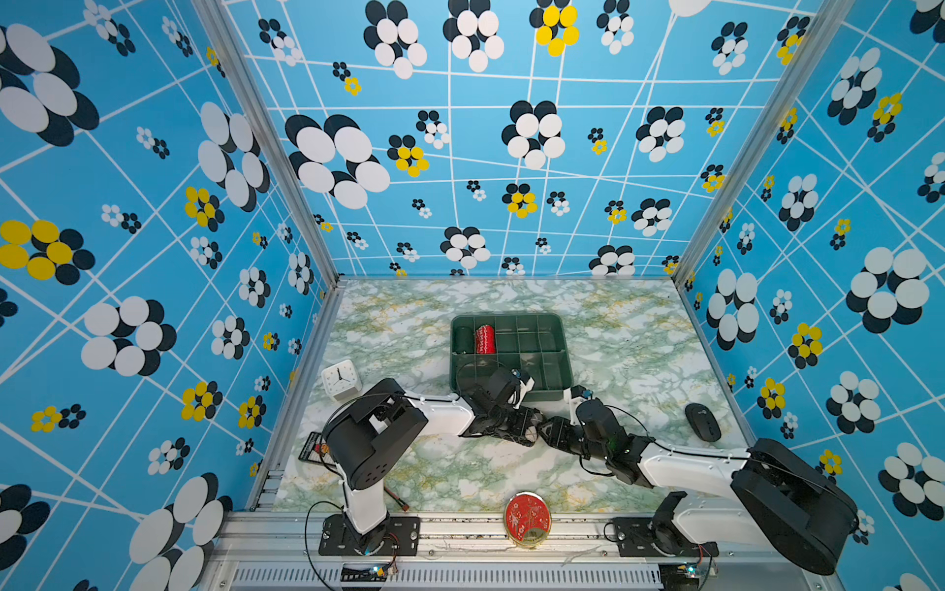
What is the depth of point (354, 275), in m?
1.265
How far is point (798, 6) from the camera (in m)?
0.706
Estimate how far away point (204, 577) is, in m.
0.716
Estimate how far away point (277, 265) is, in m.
1.008
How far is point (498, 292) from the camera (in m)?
1.189
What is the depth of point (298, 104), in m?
0.846
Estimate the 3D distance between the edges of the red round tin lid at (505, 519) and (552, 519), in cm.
9.7
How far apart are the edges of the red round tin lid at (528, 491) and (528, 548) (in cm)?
10.1
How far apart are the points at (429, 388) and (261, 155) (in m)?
0.711
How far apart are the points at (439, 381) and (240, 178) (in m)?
0.671
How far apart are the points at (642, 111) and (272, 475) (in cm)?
122.9
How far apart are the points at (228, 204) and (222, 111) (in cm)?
18.7
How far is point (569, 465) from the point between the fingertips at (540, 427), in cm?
10.6
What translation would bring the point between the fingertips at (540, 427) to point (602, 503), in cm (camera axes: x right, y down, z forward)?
12.3, 13.9, -8.2
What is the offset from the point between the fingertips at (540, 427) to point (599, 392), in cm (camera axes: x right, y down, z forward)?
17.1, -6.5, 9.2
